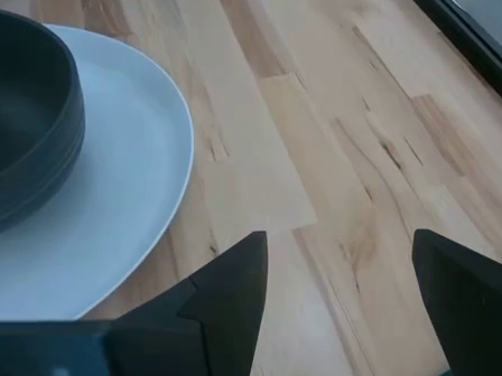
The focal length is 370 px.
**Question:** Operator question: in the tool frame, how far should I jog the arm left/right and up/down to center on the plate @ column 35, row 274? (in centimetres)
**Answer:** Move 16.8 centimeters left and 6.8 centimeters down.

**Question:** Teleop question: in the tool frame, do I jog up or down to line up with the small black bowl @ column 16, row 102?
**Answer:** Move the gripper up.

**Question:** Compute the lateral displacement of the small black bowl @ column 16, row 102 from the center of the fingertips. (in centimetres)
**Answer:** From here, 20.0 centimeters left.

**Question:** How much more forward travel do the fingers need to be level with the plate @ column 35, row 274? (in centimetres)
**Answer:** 8.0 centimeters more.

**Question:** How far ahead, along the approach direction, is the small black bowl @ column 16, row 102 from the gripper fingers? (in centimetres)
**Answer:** 14.1 centimeters from the fingertips.

